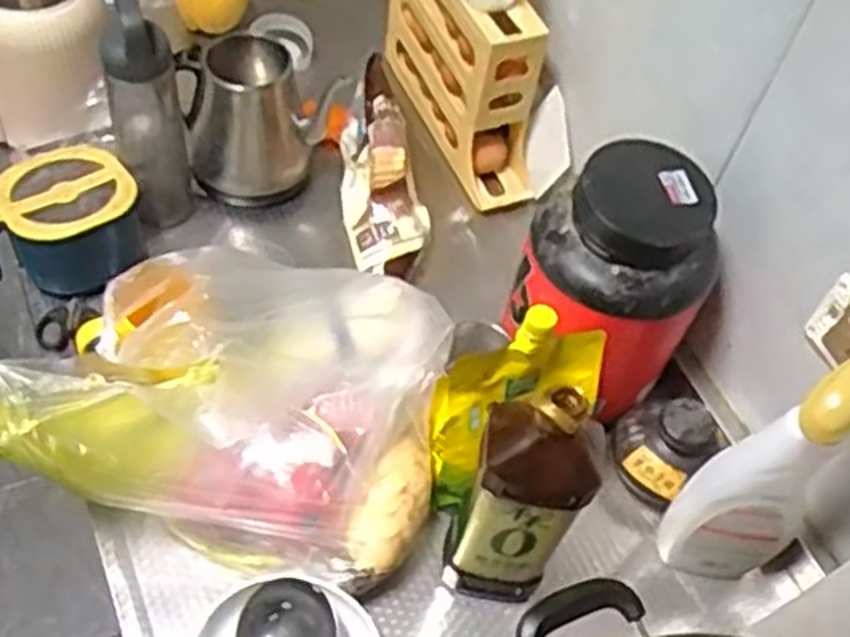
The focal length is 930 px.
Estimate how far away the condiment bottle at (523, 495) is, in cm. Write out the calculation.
Edges: (566, 390), (490, 600)
Physical size ≈ 17.0 cm
Size in pixels = √((566 - 490)² + (600 - 390)²) = 223 px
Distance = focal length · physical size / size in pixels = 930 · 17.0 / 223 = 70.9 cm
